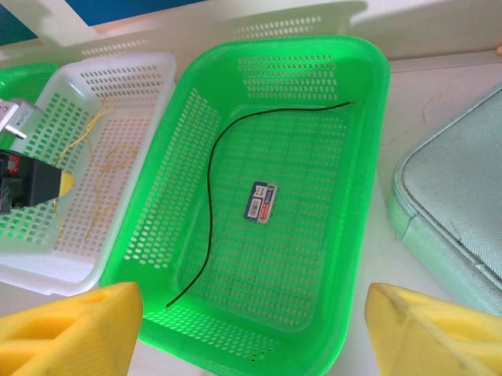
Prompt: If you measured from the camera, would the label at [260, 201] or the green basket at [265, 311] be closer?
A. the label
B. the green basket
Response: B

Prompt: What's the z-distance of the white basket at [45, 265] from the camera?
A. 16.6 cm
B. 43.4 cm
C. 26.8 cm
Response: B

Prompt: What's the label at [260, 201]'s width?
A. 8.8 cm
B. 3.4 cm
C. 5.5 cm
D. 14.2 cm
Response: B

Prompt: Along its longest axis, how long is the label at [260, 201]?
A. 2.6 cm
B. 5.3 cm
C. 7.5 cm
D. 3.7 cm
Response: B

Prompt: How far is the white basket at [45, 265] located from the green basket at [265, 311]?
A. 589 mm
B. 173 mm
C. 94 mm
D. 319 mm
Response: D

